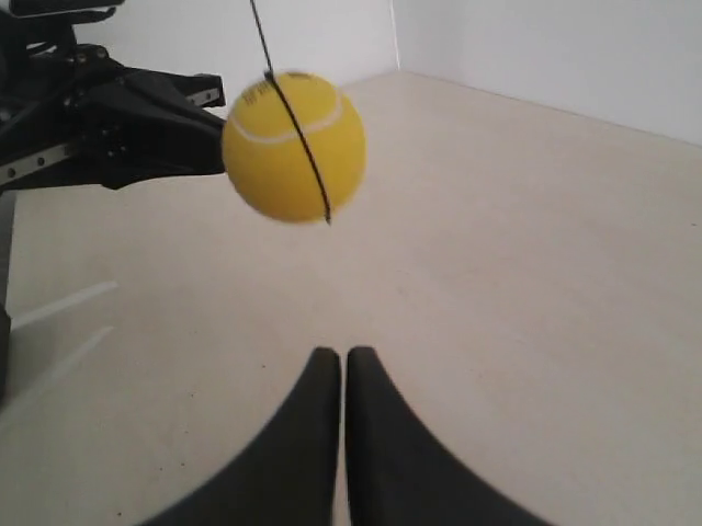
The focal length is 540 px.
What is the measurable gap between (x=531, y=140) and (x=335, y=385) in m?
0.654

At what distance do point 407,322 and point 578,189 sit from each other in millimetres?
266

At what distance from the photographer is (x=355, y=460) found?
3.13 inches

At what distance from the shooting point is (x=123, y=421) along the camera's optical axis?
0.374 m

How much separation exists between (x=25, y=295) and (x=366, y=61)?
71.4 centimetres

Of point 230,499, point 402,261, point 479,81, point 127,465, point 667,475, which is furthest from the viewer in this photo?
point 479,81

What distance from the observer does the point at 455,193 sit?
595mm

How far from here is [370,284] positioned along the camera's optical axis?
1.542ft

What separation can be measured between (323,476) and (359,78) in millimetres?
1017

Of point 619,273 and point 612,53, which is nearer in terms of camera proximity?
point 619,273

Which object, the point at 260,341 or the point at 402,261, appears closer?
the point at 260,341

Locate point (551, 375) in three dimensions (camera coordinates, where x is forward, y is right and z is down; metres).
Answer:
(0.351, 0.130, 0.087)

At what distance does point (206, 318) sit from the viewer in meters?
0.462

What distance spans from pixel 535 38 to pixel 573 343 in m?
0.494

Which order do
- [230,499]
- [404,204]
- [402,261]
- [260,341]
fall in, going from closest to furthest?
1. [230,499]
2. [260,341]
3. [402,261]
4. [404,204]

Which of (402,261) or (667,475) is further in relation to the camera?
(402,261)

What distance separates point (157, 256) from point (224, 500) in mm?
543

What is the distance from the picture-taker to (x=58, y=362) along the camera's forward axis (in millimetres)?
442

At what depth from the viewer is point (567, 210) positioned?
527mm

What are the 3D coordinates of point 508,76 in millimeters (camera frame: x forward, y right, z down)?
(797, 233, -242)

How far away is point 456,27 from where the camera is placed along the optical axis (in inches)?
33.50

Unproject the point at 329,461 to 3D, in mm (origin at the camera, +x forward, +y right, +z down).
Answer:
(75, -3, 31)

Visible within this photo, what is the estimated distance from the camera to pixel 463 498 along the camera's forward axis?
0.211 feet
